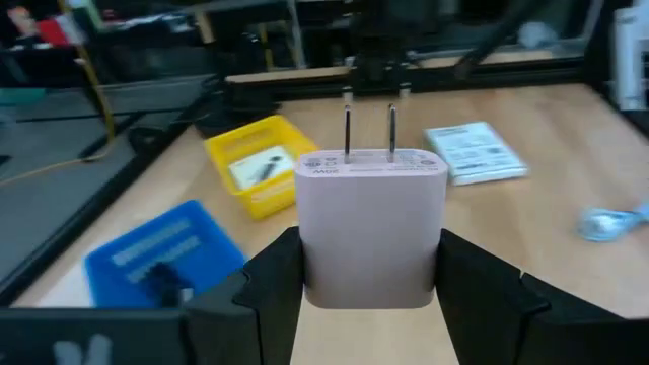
**Question:** Is the distance from the camera to the power adapter at (370, 223) smaller than the distance from the camera to the spot at pixel (110, 74)?
**Answer:** yes

**Question:** Nearer to camera: the spot at pixel (327, 284), or the spot at pixel (24, 152)?
**Answer:** spot at pixel (327, 284)

**Question:** what's the real distance the power adapter at (370, 223) to the spot at pixel (97, 60)
I need it in m. Leave out the unit.
**Answer:** 5.0

**Question:** Hey, which is nearer the camera, the spot at pixel (1, 94) or the spot at pixel (600, 197)?
**Answer:** spot at pixel (600, 197)

**Question:** Estimate how far the spot at pixel (327, 284) lies from the spot at pixel (1, 94) in the physical scene. I need it in m. Leave out the unit.
**Answer:** 5.5

**Question:** Give the 3D distance separating the spot at pixel (24, 152) and the spot at pixel (360, 283). I need it in m. Leave out the unit.
**Answer:** 3.8

